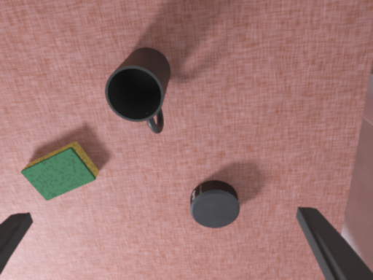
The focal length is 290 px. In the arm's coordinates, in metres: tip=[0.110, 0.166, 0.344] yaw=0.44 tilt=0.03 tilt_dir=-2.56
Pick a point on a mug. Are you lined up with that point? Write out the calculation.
Mug: at (140, 87)
Where the gripper would land: (187, 43)
Gap right in the image ≈ -0.071 m
Gap up in the image ≈ -0.061 m
Image right, in the arm's axes = (cos(yaw), sin(yaw)) = (cos(0.44), sin(0.44)) = (0.905, 0.426)
Image up, in the arm's axes = (-sin(yaw), cos(yaw)) = (-0.426, 0.905)
Move = gap right * image right + gap up * image up = -0.071 * (0.905, 0.426) + (-0.061) * (-0.426, 0.905) = (-0.038, -0.085) m
Target = tip + move = (0.110, 0.166) + (-0.038, -0.085) = (0.072, 0.081) m
Length of the move = sqrt((-0.038)^2 + (-0.085)^2) = 0.093 m
Lined up (within 0.02 m)? 0.093 >= 0.02, so no
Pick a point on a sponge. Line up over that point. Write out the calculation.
Sponge: at (60, 171)
Where the gripper would land: (187, 43)
Gap right in the image ≈ -0.211 m
Gap up in the image ≈ -0.193 m
Image right, in the arm's axes = (cos(yaw), sin(yaw)) = (cos(0.44), sin(0.44)) = (0.905, 0.426)
Image up, in the arm's axes = (-sin(yaw), cos(yaw)) = (-0.426, 0.905)
Move = gap right * image right + gap up * image up = -0.211 * (0.905, 0.426) + (-0.193) * (-0.426, 0.905) = (-0.109, -0.265) m
Target = tip + move = (0.110, 0.166) + (-0.109, -0.265) = (0.001, -0.099) m
Length of the move = sqrt((-0.109)^2 + (-0.265)^2) = 0.287 m
Lined up before the move (within 0.02 m)? 0.287 >= 0.02, so no
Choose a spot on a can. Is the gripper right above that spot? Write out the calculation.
Can: at (214, 204)
Where the gripper would land: (187, 43)
Gap right in the image ≈ 0.040 m
Gap up in the image ≈ -0.254 m
Image right, in the arm's axes = (cos(yaw), sin(yaw)) = (cos(0.44), sin(0.44)) = (0.905, 0.426)
Image up, in the arm's axes = (-sin(yaw), cos(yaw)) = (-0.426, 0.905)
Move = gap right * image right + gap up * image up = 0.040 * (0.905, 0.426) + (-0.254) * (-0.426, 0.905) = (0.144, -0.213) m
Target = tip + move = (0.110, 0.166) + (0.144, -0.213) = (0.254, -0.047) m
Length of the move = sqrt(0.144^2 + (-0.213)^2) = 0.257 m
Lined up (within 0.02 m)? 0.257 >= 0.02, so no
